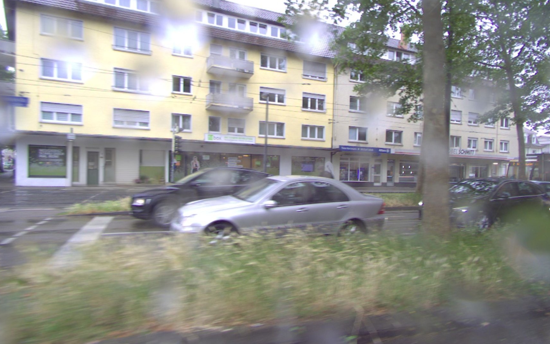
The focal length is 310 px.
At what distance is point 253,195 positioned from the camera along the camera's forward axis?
20.0 ft

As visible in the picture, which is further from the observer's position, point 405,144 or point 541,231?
point 405,144

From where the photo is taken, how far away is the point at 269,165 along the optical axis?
32471 mm

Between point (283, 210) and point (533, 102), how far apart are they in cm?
2720

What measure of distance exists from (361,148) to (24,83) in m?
26.1

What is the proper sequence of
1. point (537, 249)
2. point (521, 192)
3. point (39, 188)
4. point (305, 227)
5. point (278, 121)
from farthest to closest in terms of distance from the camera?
point (278, 121)
point (39, 188)
point (521, 192)
point (305, 227)
point (537, 249)

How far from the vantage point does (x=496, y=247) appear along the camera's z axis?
5.08 m

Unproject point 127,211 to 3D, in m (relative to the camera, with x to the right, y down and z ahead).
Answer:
(-4.59, 1.18, 9.85)

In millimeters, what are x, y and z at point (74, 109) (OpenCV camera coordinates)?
(-13682, -4128, 21774)

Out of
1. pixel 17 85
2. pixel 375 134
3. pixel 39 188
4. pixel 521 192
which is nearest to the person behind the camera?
pixel 521 192

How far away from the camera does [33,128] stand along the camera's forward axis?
20.9 metres

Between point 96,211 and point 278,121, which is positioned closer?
point 96,211

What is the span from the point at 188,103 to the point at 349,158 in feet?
51.0

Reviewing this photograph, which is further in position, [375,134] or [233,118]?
[375,134]

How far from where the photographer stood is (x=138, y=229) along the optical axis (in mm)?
7333

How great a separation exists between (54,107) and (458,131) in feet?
126

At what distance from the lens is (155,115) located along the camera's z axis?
77.4 ft

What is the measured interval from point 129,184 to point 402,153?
84.5 ft

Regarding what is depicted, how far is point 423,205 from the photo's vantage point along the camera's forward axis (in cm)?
497

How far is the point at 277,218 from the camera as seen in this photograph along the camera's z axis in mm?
5791

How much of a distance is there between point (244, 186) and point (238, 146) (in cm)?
1919

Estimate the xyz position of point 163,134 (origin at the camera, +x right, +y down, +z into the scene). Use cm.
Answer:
(-836, -270, 2383)

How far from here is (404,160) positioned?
3575 cm
